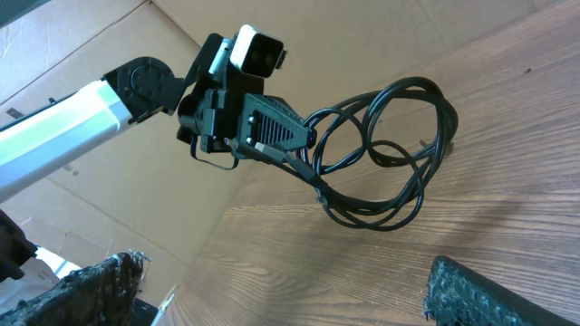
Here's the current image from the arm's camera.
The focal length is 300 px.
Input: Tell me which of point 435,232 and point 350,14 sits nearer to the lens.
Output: Closer: point 435,232
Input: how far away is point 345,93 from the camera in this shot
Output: 0.873 m, roughly.
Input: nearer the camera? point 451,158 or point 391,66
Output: Point 451,158 is the nearer one.
